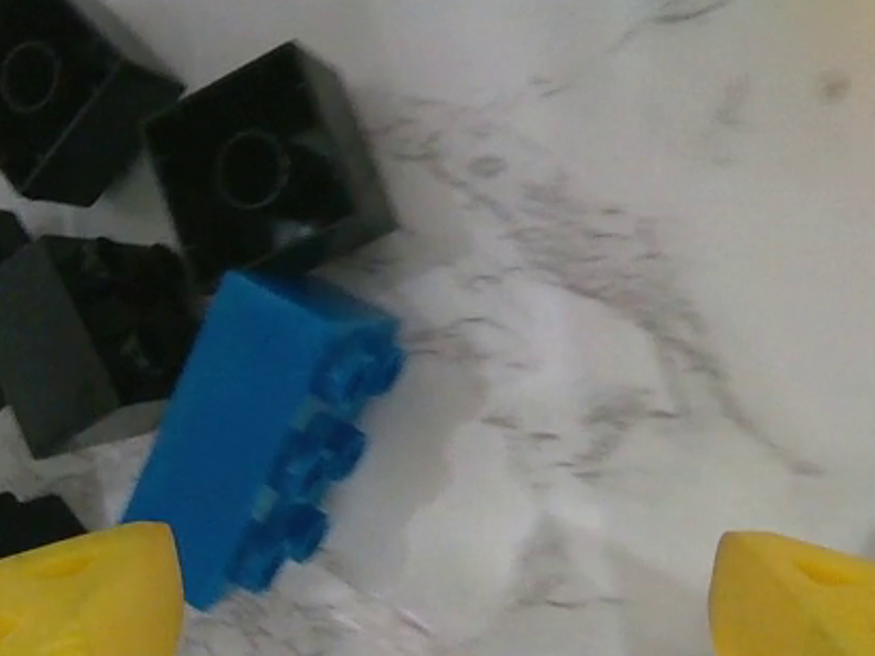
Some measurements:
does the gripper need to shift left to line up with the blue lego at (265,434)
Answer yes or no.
yes

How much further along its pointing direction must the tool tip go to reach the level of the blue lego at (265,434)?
About 0.030 m, forward only.

